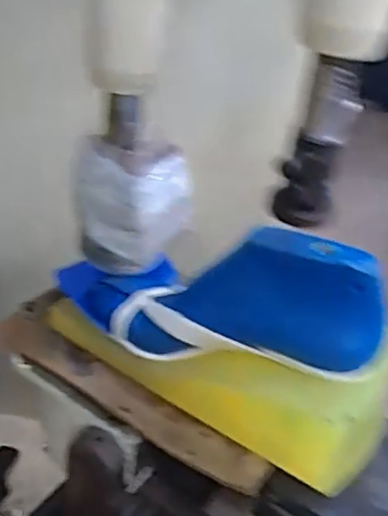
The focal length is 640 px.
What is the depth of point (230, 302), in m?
0.501
